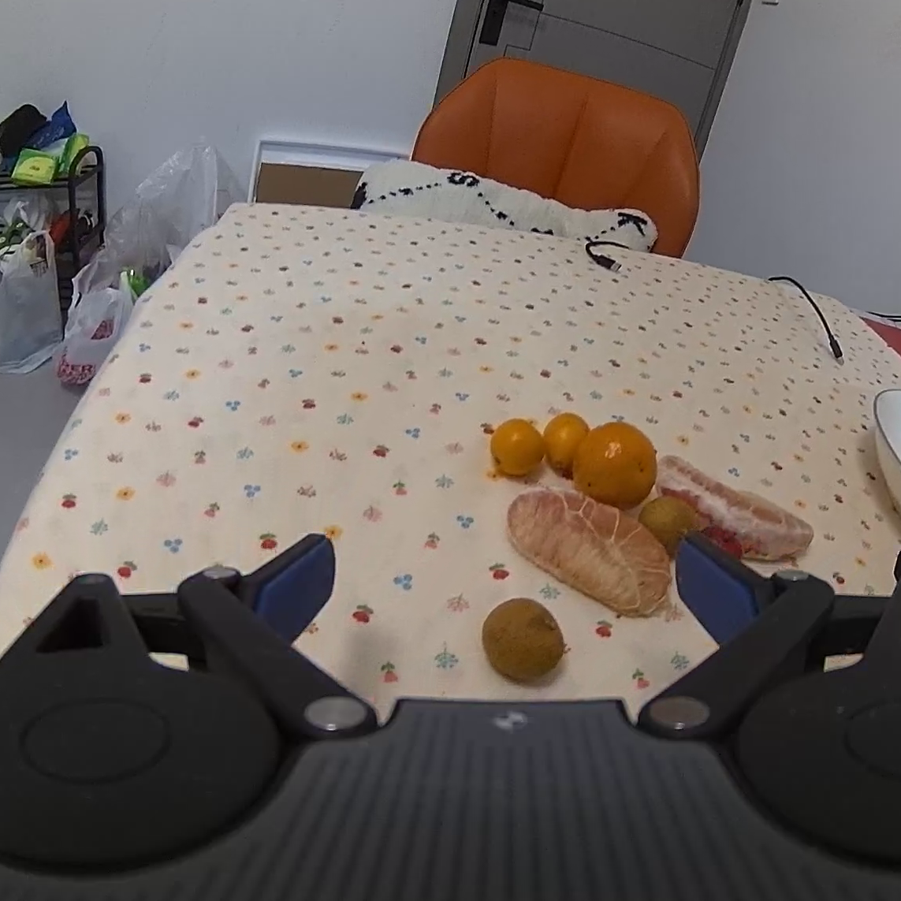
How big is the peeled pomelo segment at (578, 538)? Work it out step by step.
Actual span ≈ 7.3 cm
Edge pixels: (513, 502), (667, 589)
Span in pixels = √((667 - 513)² + (589 - 502)²) = 177 px
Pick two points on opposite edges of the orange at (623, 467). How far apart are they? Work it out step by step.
Actual span ≈ 3.7 cm
Edge pixels: (580, 446), (654, 483)
Span in pixels = √((654 - 580)² + (483 - 446)²) = 83 px
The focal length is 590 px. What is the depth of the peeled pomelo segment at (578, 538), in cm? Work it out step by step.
Depth = focal length · actual span / span in pixels = 590 · 7.3 / 177 = 24.3 cm
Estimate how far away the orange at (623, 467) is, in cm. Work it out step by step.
Depth = focal length · actual span / span in pixels = 590 · 3.7 / 83 = 26.3 cm
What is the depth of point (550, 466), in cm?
28.4
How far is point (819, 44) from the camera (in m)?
1.208
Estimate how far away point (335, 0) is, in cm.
129.7
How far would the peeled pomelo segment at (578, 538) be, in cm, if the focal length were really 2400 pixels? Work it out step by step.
Depth = focal length · actual span / span in pixels = 2400 · 7.3 / 177 = 99.0 cm
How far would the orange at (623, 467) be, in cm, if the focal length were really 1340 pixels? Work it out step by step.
Depth = focal length · actual span / span in pixels = 1340 · 3.7 / 83 = 59.7 cm
